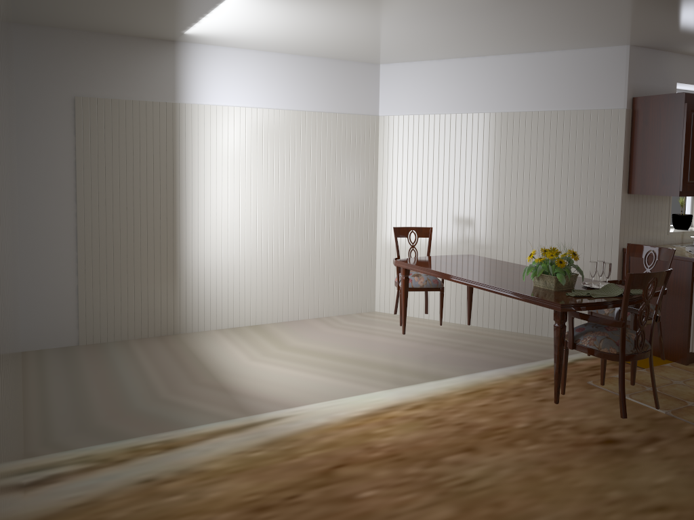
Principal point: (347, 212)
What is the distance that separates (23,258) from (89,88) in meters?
1.39

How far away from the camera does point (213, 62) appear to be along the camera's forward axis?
508cm

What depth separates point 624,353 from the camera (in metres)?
3.04

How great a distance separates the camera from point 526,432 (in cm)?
330

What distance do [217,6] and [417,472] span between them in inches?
117

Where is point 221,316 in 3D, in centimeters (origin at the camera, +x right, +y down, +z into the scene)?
(-110, 92, 527)

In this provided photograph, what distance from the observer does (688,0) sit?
351 cm

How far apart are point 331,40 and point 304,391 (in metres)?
2.70

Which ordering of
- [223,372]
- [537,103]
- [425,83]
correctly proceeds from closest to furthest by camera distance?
[223,372] → [537,103] → [425,83]

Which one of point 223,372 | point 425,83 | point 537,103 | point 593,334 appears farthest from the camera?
point 425,83

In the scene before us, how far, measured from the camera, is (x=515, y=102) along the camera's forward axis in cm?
524

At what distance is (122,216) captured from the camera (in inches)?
190

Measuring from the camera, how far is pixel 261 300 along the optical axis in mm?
5441

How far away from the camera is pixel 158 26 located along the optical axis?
14.5 feet

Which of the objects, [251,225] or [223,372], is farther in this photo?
[251,225]

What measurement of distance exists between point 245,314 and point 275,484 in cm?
274

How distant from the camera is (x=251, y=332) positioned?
17.1 ft

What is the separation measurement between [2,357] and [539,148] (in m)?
5.01

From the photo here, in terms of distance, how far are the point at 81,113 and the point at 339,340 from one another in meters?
2.73

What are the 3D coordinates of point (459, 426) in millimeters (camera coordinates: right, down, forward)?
(631, 1205, 3369)

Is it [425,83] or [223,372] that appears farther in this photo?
[425,83]

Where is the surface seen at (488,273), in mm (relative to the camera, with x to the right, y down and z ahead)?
(932, 401, 3933)

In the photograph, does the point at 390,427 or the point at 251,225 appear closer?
the point at 390,427
